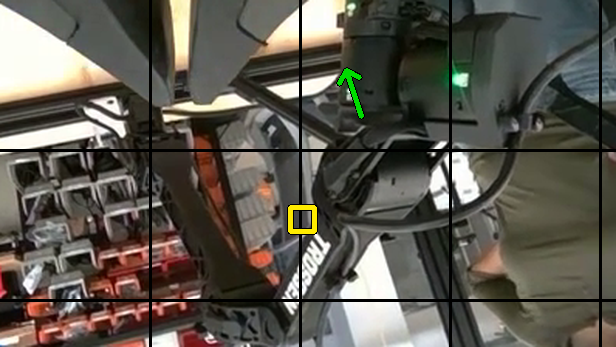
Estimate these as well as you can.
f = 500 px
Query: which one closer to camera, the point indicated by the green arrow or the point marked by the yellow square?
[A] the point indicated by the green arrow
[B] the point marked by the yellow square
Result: A
